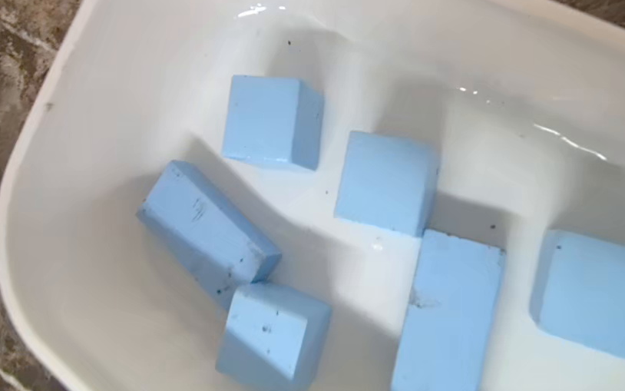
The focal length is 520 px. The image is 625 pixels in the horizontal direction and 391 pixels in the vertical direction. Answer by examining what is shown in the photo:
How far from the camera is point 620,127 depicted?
0.163 m

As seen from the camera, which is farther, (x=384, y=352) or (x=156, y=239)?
(x=156, y=239)

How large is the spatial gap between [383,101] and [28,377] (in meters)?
0.215

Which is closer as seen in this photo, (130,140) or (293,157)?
(293,157)

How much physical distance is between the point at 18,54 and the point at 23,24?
0.016m

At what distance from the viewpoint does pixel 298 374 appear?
0.191m

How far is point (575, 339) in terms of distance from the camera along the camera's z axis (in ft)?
0.521

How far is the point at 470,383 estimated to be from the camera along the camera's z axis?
0.180m

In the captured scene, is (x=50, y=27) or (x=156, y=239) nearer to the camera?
(x=156, y=239)

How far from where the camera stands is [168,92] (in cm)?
23.8

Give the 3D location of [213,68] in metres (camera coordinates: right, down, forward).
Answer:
(-0.047, -0.056, 0.238)

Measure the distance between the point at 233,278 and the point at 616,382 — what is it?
142 mm

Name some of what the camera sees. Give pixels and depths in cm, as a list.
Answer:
- white plastic tub [56,142]: 19.8 cm

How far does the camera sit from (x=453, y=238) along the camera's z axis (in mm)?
186

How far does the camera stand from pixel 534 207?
19.0 cm

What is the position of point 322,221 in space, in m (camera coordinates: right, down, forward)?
(0.004, 0.009, 0.217)

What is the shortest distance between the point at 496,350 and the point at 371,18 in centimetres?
12.6

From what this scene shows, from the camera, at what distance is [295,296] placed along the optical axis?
208mm
